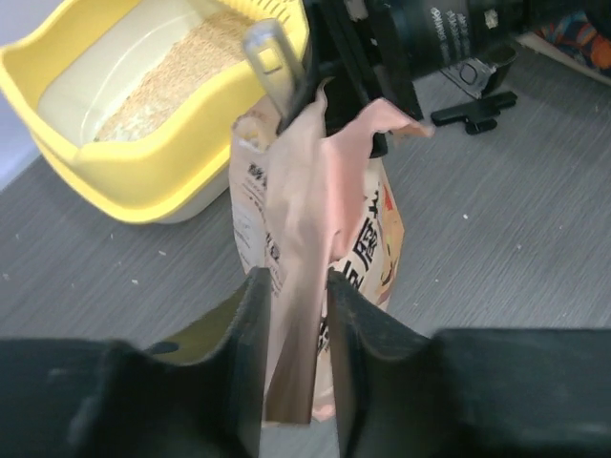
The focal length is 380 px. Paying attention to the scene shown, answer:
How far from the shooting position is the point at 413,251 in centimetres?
41.1

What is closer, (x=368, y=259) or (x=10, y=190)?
(x=368, y=259)

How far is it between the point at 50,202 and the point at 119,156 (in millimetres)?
261

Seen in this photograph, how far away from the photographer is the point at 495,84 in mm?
447

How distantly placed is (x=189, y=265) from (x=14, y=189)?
301mm

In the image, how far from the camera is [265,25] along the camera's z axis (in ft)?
0.65

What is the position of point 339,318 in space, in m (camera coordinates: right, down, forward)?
(0.008, 0.022, 0.096)

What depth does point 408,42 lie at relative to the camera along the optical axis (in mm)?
177

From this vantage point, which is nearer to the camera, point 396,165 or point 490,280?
point 490,280

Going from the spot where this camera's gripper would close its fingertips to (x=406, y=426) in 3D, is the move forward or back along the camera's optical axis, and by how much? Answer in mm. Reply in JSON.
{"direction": "back", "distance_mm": 101}

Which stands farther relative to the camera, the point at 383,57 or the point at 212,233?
the point at 212,233

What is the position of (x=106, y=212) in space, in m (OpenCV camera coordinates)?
(-0.207, -0.020, 0.386)

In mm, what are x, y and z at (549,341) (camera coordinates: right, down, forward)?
(22, 10, 34)

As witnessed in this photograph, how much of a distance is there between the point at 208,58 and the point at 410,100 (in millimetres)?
438

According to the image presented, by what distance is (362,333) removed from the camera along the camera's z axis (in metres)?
0.08

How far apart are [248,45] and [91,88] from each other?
1.349 feet

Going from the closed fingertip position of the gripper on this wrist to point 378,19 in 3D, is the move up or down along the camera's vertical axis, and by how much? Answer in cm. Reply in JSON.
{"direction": "up", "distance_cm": 11.1}

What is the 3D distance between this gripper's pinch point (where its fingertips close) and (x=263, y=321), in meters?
0.04

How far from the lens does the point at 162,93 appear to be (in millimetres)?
534

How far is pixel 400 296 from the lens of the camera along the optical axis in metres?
0.40

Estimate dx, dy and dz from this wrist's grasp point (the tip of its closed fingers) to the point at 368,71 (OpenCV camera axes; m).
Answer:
(0.034, -0.098, 0.037)

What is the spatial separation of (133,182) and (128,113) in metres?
0.24

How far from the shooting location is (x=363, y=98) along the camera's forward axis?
0.20 m

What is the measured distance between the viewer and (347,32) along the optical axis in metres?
0.17

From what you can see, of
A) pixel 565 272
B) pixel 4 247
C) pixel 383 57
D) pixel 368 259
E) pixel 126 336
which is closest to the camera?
pixel 383 57

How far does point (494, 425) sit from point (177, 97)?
0.57m

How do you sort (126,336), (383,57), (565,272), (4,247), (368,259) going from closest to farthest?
(383,57)
(368,259)
(565,272)
(126,336)
(4,247)
